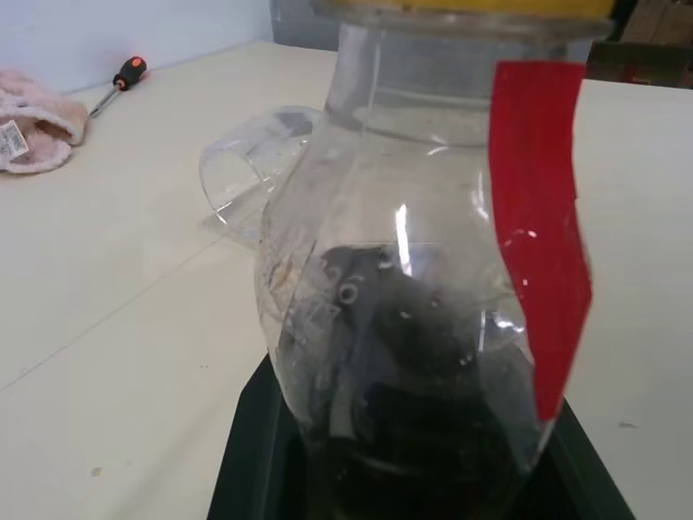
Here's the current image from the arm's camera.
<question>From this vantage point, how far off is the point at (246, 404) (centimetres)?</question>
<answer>I'd estimate 6.8 cm.</answer>
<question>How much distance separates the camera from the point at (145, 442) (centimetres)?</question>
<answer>Approximately 15.6 cm.</answer>
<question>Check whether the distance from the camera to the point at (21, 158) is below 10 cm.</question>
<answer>No</answer>
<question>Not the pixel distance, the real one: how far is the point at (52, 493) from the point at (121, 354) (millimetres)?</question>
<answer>roughly 60 mm</answer>
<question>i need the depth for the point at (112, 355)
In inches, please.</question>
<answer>It's about 7.5 in away.</answer>
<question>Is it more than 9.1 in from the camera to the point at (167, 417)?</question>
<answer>No</answer>
